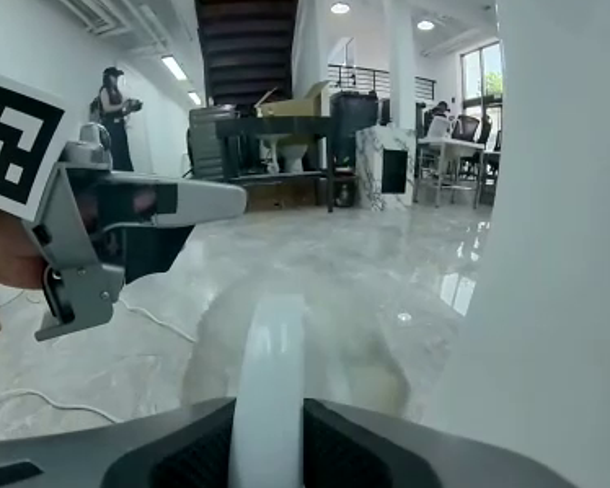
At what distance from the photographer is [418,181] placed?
3.104 m

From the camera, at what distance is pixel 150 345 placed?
54.3 cm

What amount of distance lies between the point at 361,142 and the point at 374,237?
1430 millimetres

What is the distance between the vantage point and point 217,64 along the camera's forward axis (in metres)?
3.285

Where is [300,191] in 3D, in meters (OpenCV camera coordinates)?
(-0.041, -0.575, 2.714)

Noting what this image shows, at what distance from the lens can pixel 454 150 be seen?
272.2cm

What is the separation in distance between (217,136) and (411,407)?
85.97 inches

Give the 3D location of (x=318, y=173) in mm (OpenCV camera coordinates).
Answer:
(140, -687, 2411)

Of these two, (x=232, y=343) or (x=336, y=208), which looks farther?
(x=336, y=208)

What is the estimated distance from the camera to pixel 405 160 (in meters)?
2.354

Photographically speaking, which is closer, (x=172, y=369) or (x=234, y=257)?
(x=172, y=369)

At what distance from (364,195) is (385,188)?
24.5 centimetres

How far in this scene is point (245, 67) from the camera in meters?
3.474

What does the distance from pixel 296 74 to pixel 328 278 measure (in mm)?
3911

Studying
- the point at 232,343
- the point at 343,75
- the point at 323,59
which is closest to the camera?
the point at 232,343

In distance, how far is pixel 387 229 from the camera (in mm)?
1743

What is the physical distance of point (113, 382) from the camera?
40.3 centimetres

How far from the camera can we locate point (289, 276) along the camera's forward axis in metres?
0.975

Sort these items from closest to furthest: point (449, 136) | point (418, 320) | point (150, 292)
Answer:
point (418, 320) → point (150, 292) → point (449, 136)

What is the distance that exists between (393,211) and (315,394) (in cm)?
225.8

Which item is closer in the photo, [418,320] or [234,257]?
[418,320]

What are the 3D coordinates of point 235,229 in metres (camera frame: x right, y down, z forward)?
(-0.517, -0.117, 1.806)

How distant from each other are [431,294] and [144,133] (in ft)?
17.089
